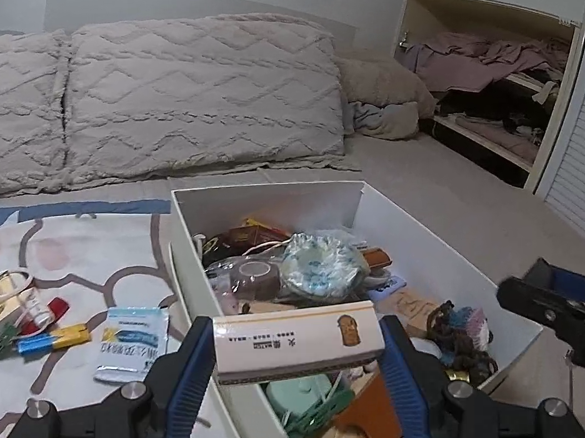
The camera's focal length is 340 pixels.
Prompt: how wide the matchbox is?
Response: Just about 21 millimetres.

Prompt: Tell me how far into the scene the matchbox sits, measured from the camera.
Response: About 101 millimetres from the camera.

